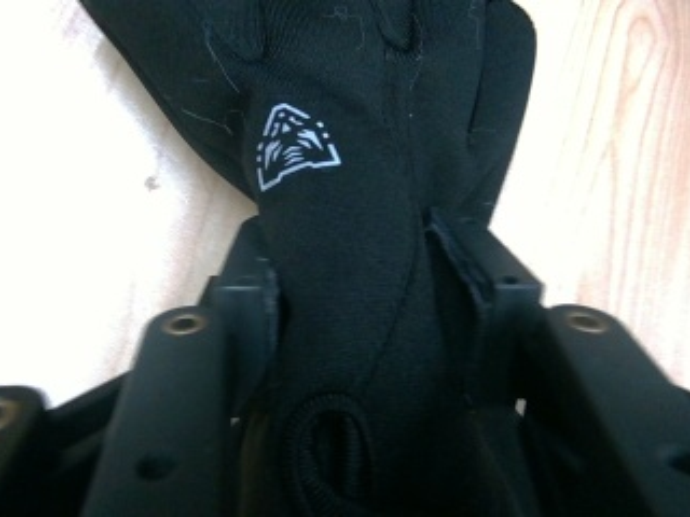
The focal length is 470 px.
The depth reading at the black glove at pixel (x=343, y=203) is 8 cm.
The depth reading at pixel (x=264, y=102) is 9 cm.
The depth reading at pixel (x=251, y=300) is 8 cm.
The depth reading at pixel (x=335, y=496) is 7 cm.
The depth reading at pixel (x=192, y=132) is 10 cm.
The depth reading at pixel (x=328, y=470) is 8 cm.
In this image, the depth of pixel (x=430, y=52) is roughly 10 cm.
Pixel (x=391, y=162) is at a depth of 9 cm.
